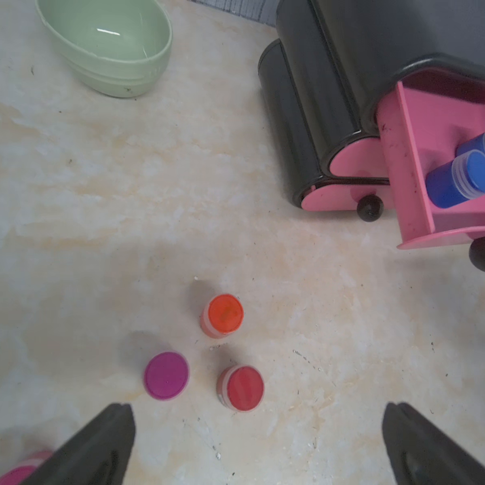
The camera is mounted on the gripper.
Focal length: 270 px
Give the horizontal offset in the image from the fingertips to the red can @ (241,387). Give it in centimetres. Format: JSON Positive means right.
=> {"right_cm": -0.6}
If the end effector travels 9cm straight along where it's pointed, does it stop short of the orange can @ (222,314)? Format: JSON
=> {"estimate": true}
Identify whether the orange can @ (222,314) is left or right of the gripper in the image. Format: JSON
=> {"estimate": "left"}
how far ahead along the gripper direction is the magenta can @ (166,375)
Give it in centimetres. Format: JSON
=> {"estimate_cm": 7.5}
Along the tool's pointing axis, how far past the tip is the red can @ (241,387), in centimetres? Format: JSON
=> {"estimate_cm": 8.1}
